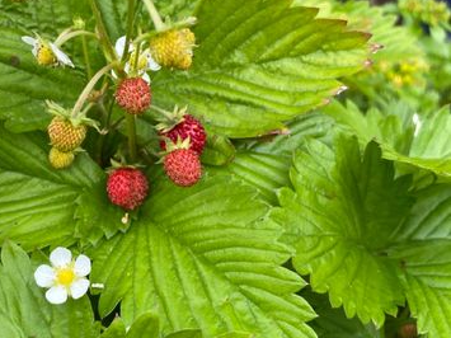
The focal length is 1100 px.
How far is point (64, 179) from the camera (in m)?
0.264
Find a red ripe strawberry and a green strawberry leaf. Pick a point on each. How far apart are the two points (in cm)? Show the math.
Red ripe strawberry: pixel (186, 132), depth ~ 25.0 cm
Green strawberry leaf: pixel (208, 267), depth ~ 25.1 cm
Difference in the image plane ~ 3.1 cm
Depth difference = 25.1 - 25.0 = 0.1 cm
Straight-line distance = sqrt(difference in the image plane**2 + depth difference**2) = sqrt(3.1**2 + 0.1**2) = 3.1 cm
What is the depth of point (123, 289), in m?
0.251
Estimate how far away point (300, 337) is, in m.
0.241
